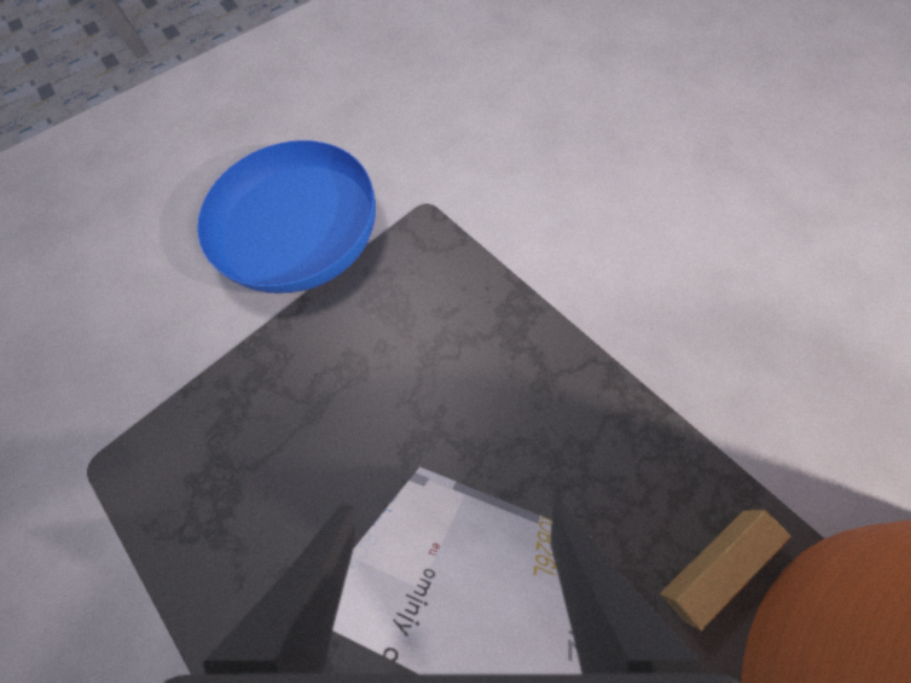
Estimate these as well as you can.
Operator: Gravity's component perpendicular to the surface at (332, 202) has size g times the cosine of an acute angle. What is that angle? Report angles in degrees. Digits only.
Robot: 0
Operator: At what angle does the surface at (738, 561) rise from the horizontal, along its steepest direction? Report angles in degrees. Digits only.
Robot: 0
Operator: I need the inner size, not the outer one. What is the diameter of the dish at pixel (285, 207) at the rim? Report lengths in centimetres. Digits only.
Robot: 14.5
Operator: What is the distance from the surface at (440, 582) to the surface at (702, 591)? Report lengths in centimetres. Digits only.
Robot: 15.1
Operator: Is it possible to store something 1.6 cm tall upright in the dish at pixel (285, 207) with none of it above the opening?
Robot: Yep.
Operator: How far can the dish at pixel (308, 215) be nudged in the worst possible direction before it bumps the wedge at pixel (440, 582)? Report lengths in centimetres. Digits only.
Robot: 16.1
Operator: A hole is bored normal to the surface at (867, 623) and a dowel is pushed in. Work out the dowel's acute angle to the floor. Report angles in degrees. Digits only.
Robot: 3
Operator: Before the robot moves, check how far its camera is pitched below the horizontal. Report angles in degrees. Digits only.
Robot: 68
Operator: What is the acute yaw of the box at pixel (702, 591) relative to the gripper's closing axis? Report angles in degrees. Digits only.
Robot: 38
